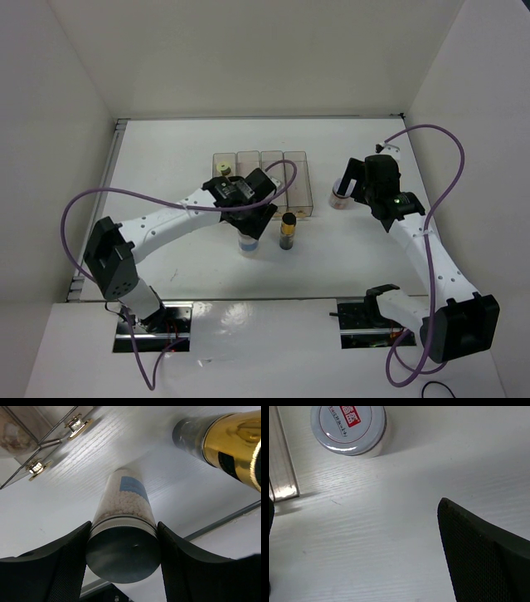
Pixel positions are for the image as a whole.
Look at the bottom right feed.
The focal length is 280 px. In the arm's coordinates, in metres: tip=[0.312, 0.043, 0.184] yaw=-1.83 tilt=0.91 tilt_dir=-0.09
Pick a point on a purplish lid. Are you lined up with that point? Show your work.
Purplish lid: at (349, 417)
Spot straight below the gripper: (394, 487)
Offset right in the image ≈ -0.024 m
Offset up in the image ≈ 0.061 m
Image right, in the arm's axes = (cos(yaw), sin(yaw)) = (cos(-1.83), sin(-1.83)) = (-0.256, -0.967)
Image up, in the arm's axes = (-sin(yaw), cos(yaw)) = (0.967, -0.256)
Move = offset right × image right + offset up × image up = -0.024 × (-0.256, -0.967) + 0.061 × (0.967, -0.256) = (0.065, 0.008) m
Goal = tip + move = (0.312, 0.043) + (0.065, 0.008) = (0.377, 0.051) m
Length of the move = √(0.065² + 0.008²) = 0.065 m
Lined up (within 0.02 m)? 0.065 ≥ 0.02, so no
